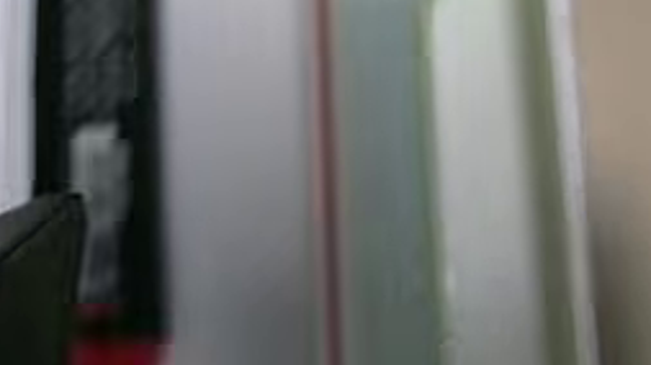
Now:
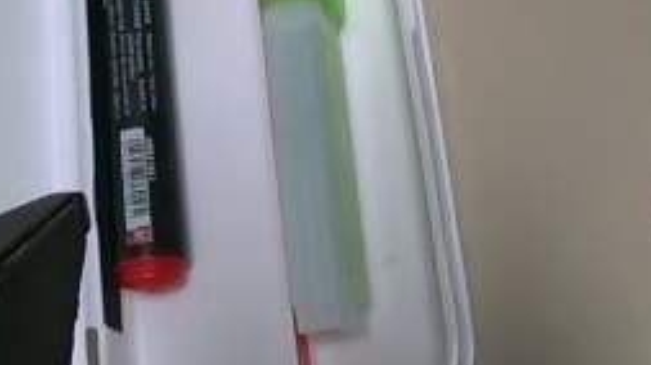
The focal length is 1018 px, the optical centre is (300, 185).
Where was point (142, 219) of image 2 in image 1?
[104, 278]
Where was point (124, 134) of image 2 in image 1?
[82, 139]
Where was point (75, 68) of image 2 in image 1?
[11, 15]
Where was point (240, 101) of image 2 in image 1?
[267, 92]
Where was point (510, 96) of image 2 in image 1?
out of view
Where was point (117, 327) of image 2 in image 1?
out of view
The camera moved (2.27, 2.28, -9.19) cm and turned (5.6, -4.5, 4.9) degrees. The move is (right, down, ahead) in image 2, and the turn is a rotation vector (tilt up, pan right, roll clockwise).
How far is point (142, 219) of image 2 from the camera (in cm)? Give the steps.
Same point in image 1: (104, 278)
Lens distortion: small
Without the rotation = (104, 278) rotated by (-5.6, 4.5, -4.9) degrees = (196, 391)
Parallax in y = 391 - 219 = 172 px
Pixels from centre = 391 - 185 = 206 px
Depth = (focal length × move down - pixels from centre × move ahead) / parallax = (1018 × 2.28 - 206 × (-9.19)) / 172 = (2321.04 - (-1893.14)) / 172 = 4214.18 / 172 = 24.5 cm
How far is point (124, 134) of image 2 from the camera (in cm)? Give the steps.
Same point in image 1: (82, 139)
Lens distortion: small
Without the rotation = (82, 139) rotated by (-5.6, 4.5, -4.9) degrees = (165, 254)
Parallax in y = 254 - 134 = 120 px
Pixels from centre = 254 - 185 = 69 px
Depth = (focal length × move down - pixels from centre × move ahead) / parallax = (1018 × 2.28 - 69 × (-9.19)) / 120 = (2321.04 - (-634.11)) / 120 = 2955.15 / 120 = 24.6 cm
